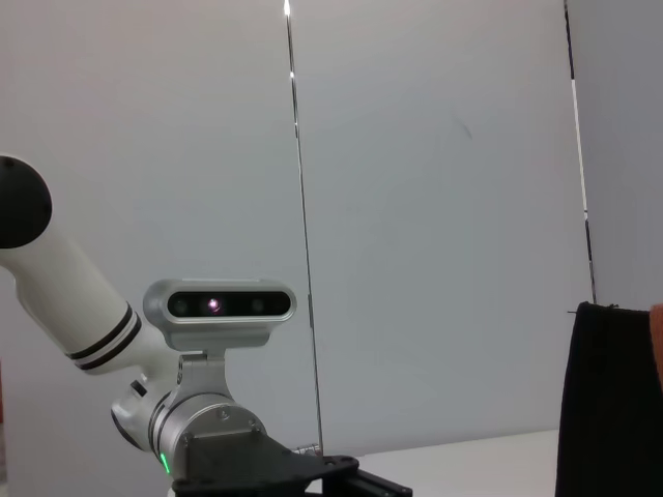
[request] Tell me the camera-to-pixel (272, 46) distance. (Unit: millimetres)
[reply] 849 mm
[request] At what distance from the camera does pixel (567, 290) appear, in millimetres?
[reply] 896 mm
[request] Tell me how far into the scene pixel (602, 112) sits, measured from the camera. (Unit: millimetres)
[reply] 863 mm
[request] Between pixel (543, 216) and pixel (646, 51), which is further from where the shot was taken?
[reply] pixel (543, 216)
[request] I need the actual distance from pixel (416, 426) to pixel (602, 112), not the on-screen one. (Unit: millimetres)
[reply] 495 mm
